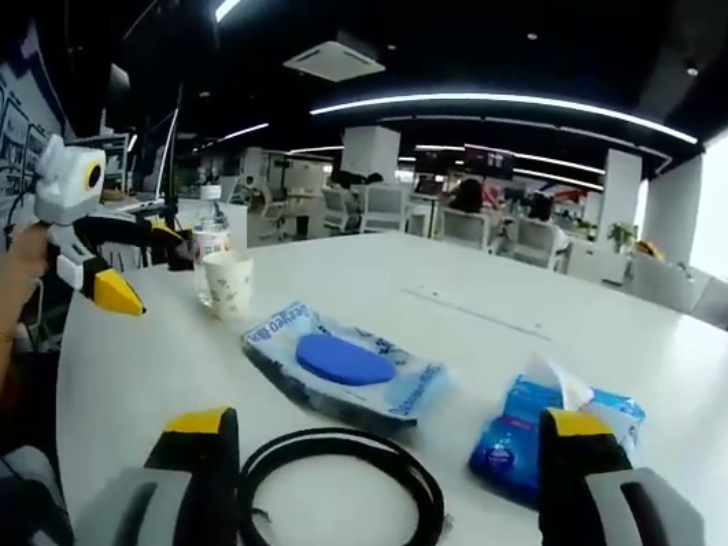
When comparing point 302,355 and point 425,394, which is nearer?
point 425,394

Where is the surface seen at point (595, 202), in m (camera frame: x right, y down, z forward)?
(3.697, -1.198, 3.479)

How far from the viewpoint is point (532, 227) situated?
95.85 inches

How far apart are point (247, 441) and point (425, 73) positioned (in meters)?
4.13

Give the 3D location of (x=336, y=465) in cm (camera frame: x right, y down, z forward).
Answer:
(-2.1, 13.8, 17.6)

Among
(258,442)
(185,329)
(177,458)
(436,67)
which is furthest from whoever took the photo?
(436,67)

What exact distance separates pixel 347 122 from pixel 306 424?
545.1 cm

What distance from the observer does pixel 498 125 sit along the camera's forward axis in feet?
13.67

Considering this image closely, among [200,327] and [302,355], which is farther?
[200,327]

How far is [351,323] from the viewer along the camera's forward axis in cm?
40.2

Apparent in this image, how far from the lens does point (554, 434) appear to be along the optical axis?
75mm

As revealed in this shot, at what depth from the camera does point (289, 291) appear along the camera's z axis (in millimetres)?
501

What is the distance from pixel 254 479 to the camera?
143 millimetres

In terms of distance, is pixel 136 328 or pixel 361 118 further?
pixel 361 118

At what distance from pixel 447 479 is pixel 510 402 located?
7.4 cm

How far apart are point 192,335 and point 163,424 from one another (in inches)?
6.28

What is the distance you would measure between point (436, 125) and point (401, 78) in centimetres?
144.2

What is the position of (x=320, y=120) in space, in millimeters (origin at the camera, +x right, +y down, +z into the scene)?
(-836, -2842, 4825)

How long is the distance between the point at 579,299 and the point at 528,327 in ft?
1.04

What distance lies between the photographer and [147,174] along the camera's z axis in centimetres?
65.3

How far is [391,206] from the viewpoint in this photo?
3.17 m

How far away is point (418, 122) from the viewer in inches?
183.46

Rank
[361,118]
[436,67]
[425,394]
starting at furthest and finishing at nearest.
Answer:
[361,118], [436,67], [425,394]
